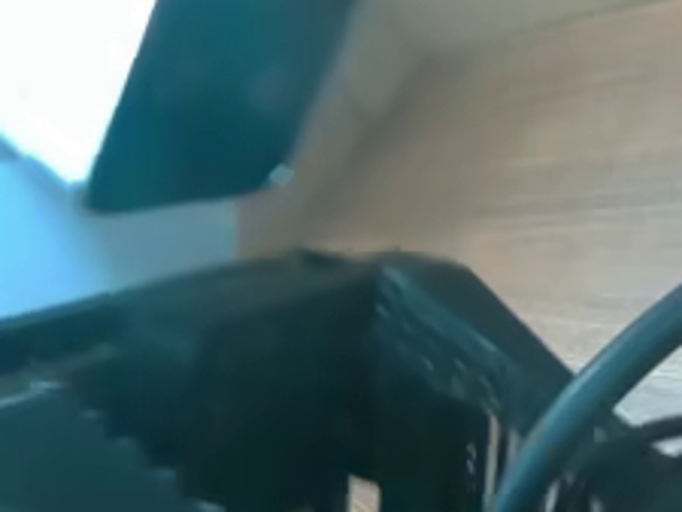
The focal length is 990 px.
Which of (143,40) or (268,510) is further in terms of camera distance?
(268,510)

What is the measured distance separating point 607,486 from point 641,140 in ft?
2.006

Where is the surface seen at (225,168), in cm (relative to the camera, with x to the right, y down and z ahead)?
(-1.8, -1.5, 16.6)

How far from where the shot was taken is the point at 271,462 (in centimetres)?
18.0

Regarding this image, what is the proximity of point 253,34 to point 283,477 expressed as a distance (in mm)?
81

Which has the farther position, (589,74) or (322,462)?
(589,74)

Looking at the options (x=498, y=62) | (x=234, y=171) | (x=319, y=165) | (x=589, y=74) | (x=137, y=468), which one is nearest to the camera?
(x=137, y=468)

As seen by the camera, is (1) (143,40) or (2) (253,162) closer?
(1) (143,40)

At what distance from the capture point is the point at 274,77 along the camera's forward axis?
6.28 inches

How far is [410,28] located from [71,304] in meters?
1.012

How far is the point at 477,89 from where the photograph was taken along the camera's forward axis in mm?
1006

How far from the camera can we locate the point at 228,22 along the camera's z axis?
145mm

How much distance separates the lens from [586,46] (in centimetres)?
89.5

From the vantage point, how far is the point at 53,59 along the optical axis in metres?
0.148

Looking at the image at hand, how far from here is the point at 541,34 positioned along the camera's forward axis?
3.225 ft

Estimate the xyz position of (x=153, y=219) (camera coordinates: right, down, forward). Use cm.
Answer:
(-3.3, -0.7, 18.5)

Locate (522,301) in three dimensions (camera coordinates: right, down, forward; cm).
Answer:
(13.2, 3.2, 69.7)

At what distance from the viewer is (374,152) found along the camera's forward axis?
108.1 centimetres

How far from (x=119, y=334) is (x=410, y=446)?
0.059 meters

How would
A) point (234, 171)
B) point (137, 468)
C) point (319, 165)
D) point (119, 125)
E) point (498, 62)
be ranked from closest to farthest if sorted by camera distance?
point (137, 468)
point (119, 125)
point (234, 171)
point (498, 62)
point (319, 165)

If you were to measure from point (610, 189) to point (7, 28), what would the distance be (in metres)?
0.610

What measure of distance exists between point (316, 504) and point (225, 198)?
0.205 ft

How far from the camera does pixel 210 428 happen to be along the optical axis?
16.8 centimetres
